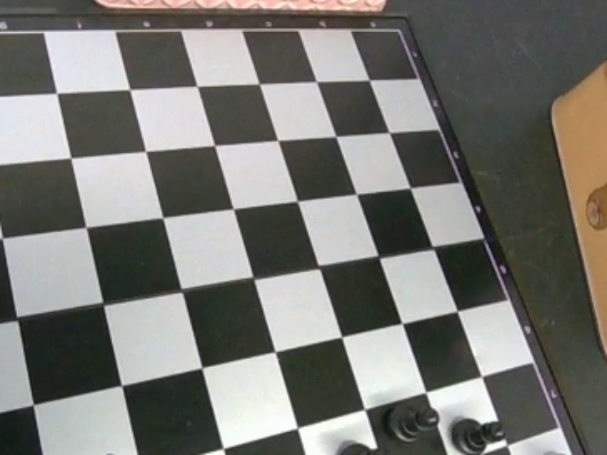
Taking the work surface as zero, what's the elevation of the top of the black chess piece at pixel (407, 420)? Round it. Around 1 inch
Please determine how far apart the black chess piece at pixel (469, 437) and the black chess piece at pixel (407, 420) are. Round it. Around 1 inch
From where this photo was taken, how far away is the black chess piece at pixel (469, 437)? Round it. Around 11 inches
